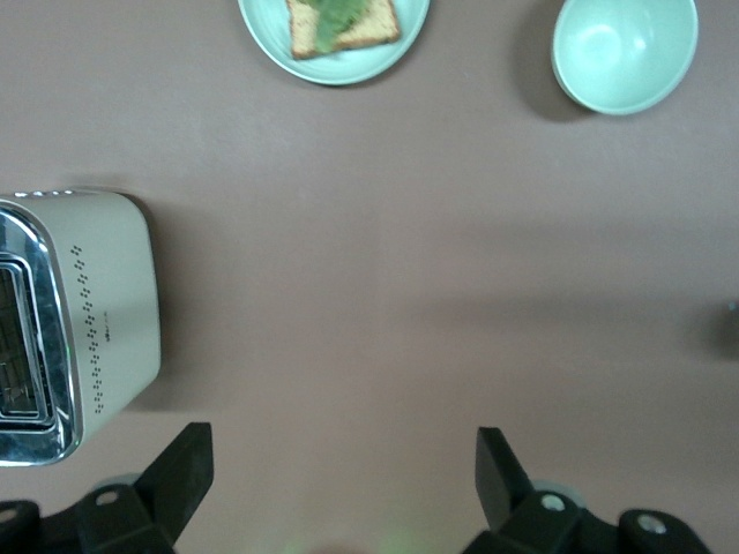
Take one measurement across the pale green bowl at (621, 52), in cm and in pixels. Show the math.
Physical size ≈ 13.1 cm
Edge pixels: (552, 57), (692, 57)
Apparent size = 692 - 552 = 140 px
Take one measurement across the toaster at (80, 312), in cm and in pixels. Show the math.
Physical size ≈ 25.2 cm
Edge pixels: (80, 191), (80, 444)
Apparent size = 444 - 191 = 253 px
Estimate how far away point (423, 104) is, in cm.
49.9
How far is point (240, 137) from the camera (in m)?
0.512
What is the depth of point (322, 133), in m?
0.509
